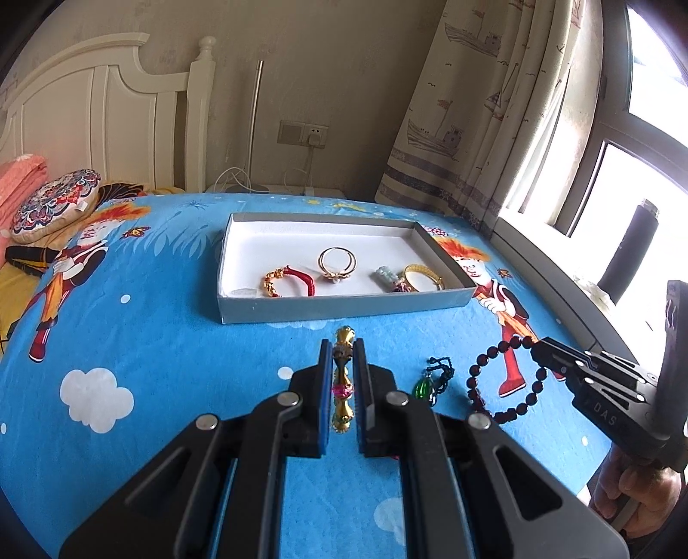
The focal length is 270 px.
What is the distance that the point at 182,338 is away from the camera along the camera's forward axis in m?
0.199

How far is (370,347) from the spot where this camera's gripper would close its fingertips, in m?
0.115

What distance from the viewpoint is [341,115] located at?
81.3 centimetres

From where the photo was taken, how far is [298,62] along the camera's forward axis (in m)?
0.654

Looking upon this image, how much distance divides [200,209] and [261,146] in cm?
59.1

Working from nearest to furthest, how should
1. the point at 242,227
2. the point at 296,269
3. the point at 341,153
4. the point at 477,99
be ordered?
the point at 296,269
the point at 242,227
the point at 477,99
the point at 341,153

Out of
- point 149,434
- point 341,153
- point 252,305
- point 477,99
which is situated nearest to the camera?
point 149,434

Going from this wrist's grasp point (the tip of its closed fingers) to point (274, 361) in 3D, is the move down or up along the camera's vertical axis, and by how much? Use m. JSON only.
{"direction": "down", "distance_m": 0.030}

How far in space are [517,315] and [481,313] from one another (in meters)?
0.076

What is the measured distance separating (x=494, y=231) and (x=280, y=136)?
0.752 metres

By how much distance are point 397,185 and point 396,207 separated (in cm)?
22.8

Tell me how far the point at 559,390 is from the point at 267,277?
0.377 metres

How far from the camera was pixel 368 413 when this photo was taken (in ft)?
0.240

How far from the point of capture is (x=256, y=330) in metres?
0.227

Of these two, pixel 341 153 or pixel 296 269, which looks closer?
pixel 296 269

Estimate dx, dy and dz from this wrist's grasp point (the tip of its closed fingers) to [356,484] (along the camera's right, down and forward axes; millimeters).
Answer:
(9, 100, 10)

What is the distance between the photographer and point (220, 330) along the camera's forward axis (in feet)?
0.711

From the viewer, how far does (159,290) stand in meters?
0.232

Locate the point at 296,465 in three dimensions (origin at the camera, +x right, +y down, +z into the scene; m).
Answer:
(-0.031, 0.121, 0.145)

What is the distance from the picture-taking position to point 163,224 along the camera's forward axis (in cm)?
31.8

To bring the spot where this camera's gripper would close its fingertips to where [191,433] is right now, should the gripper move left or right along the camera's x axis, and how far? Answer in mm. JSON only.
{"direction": "left", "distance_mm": 42}

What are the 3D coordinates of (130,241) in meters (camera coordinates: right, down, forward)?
(-0.294, -0.059, 0.276)

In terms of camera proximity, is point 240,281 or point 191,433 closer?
point 191,433

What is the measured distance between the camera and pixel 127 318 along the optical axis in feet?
0.636

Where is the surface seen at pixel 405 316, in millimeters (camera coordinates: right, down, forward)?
(68, 36, 282)

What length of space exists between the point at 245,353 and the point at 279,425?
156 millimetres

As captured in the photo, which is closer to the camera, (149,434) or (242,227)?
(149,434)
